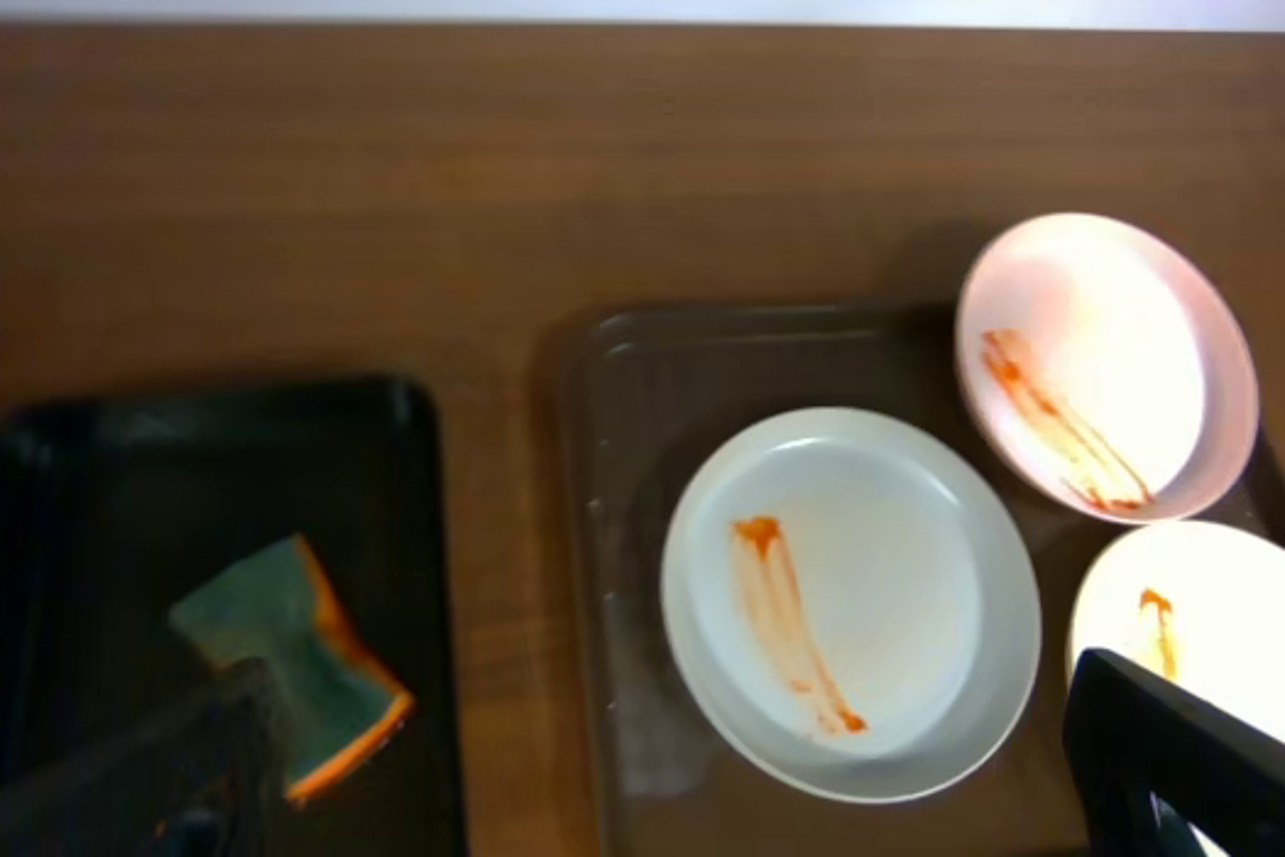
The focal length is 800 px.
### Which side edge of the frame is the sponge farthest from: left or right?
Right

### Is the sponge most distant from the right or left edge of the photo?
Right

